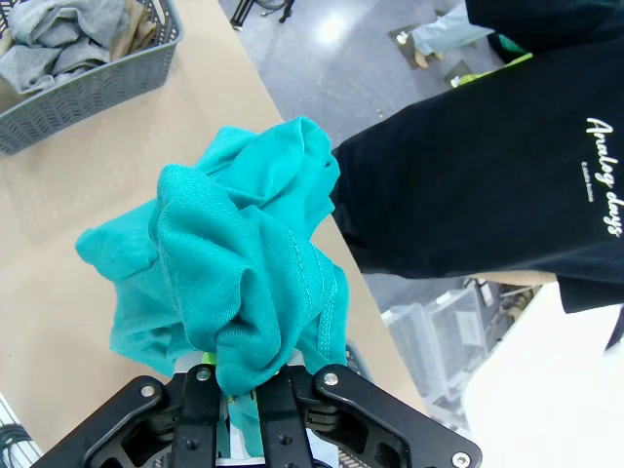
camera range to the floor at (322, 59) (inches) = 62.8
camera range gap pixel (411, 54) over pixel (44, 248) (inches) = 58.4
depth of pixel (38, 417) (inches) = 13.6
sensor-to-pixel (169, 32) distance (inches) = 15.5
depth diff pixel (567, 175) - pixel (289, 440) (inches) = 9.5
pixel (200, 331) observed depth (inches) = 3.9
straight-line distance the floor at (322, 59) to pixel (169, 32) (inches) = 53.9
